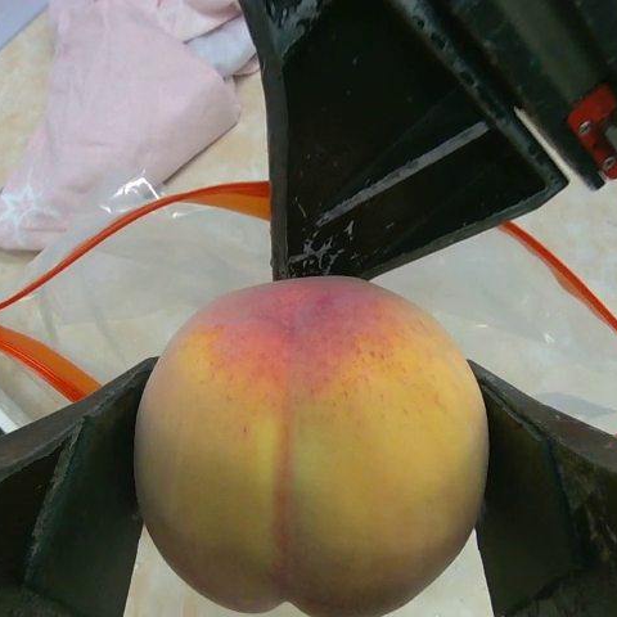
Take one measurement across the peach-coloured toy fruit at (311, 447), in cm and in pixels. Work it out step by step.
True span ~ 7.2 cm
Endpoints: (135, 447), (487, 447)
Span in pixels = 487 - 135 = 352 px
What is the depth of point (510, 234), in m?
0.359
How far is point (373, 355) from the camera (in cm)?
9.3
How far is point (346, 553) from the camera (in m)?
0.085
